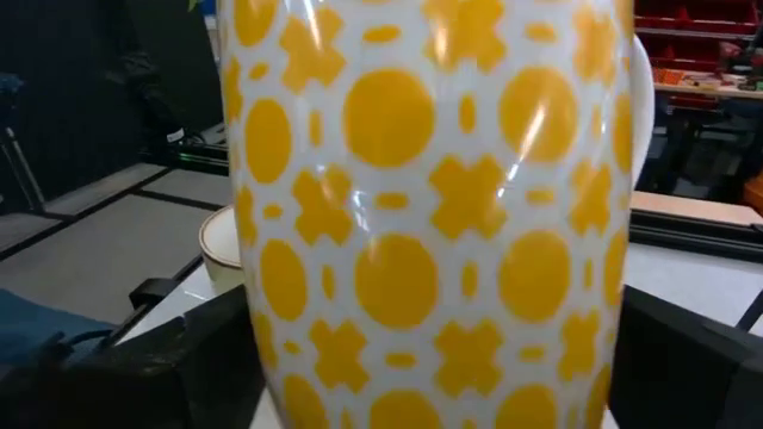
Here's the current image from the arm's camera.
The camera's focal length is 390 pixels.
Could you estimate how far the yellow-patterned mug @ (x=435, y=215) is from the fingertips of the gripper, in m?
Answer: 0.058 m.
